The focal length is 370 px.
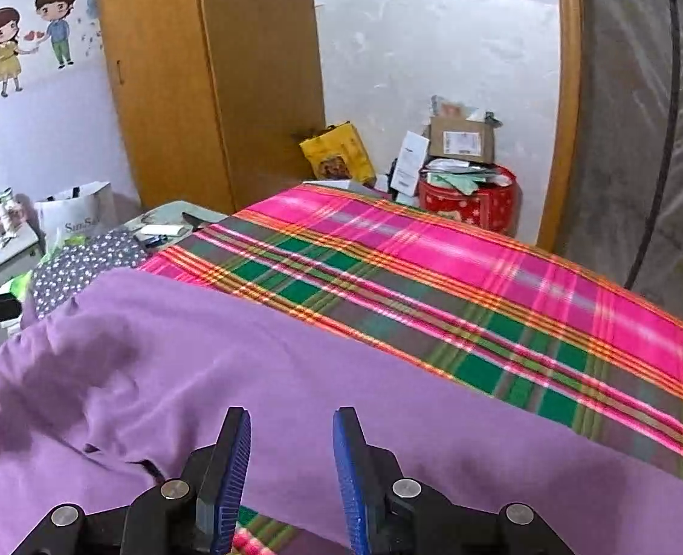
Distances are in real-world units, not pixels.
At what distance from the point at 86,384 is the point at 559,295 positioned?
530mm

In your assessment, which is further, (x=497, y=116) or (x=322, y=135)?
(x=322, y=135)

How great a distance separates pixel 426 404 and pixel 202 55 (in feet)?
3.882

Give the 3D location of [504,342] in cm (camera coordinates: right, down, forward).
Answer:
(16.1, 5.9, 33.8)

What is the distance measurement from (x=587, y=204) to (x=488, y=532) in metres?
1.597

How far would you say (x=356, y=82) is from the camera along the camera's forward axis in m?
1.371

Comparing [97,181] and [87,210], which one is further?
[97,181]

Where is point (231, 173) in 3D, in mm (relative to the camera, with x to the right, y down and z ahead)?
(-374, -369, 1233)

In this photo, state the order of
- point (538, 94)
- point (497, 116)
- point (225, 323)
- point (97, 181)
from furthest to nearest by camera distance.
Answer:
1. point (97, 181)
2. point (497, 116)
3. point (538, 94)
4. point (225, 323)

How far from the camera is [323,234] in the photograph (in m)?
0.522

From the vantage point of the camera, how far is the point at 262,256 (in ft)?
1.556

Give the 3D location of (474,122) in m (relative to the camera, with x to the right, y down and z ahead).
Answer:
(0.441, -0.508, 1.090)

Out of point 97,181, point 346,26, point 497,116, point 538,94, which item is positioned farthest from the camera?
point 97,181

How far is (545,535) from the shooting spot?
56 millimetres

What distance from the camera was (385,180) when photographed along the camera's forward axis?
151.0 cm

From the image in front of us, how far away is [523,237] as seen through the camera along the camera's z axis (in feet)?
4.132

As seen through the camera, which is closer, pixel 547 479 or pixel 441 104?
pixel 547 479

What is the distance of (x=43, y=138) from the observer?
1.204m

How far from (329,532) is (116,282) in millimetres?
398

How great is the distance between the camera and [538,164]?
43.49 inches

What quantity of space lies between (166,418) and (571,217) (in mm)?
1590

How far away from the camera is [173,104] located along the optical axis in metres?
1.116

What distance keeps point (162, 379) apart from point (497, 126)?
49.24 inches
